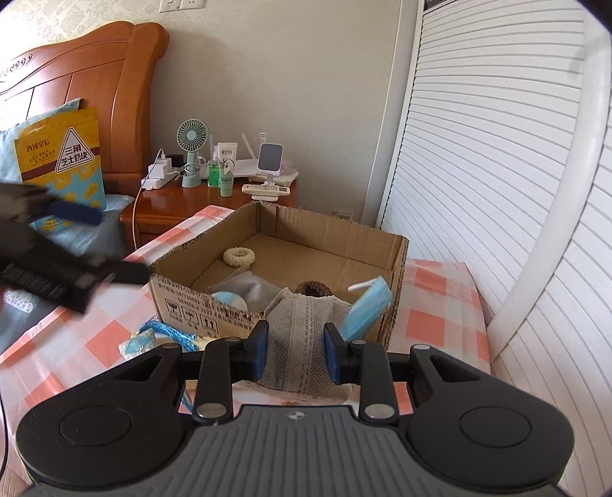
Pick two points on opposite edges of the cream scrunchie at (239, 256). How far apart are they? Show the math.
Actual size ≈ 4.4 cm
Opposite edges: (223, 257), (254, 257)
Size in the image = 254 - 223 = 31 px
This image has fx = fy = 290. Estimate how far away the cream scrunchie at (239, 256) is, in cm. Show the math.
Distance = focal length · actual size / size in the image = 290 · 4.4 / 31 = 41.2 cm
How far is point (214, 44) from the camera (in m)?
0.740
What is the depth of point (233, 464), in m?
0.041
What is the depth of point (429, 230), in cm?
67.8
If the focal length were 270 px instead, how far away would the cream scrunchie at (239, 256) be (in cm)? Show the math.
Distance = focal length · actual size / size in the image = 270 · 4.4 / 31 = 38.3 cm
